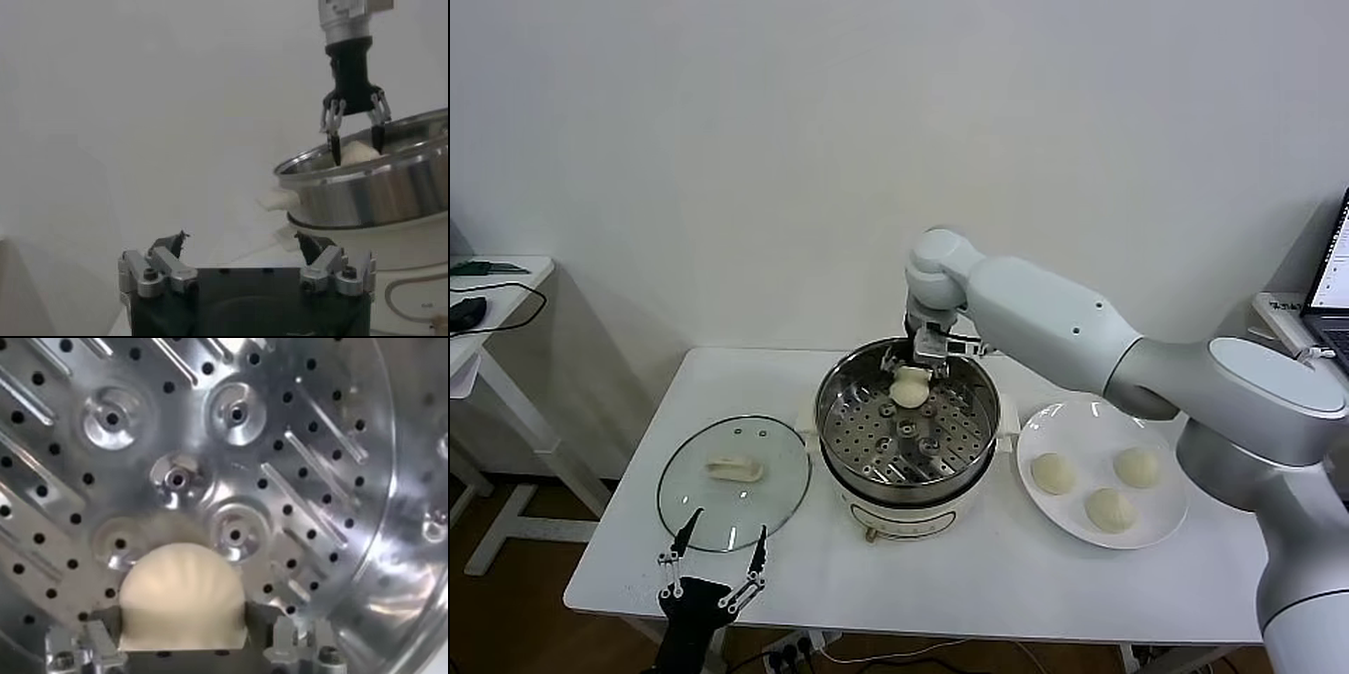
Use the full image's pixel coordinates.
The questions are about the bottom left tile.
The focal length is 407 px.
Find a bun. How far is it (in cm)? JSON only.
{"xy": [181, 595], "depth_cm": 23.4}
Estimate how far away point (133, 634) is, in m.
0.235
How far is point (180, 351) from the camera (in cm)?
22.4
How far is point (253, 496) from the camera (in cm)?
25.1
